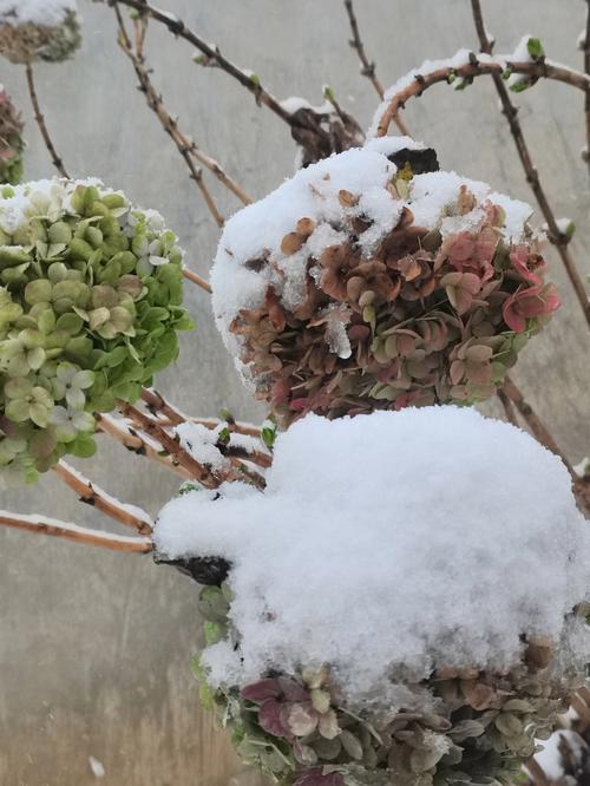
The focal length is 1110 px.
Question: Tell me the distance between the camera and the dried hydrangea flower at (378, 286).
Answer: 40.1 cm

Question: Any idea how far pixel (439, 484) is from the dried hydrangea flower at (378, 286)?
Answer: 9.4 cm

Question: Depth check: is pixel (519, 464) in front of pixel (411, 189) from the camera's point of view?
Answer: yes

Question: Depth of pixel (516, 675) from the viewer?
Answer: 33.3 cm

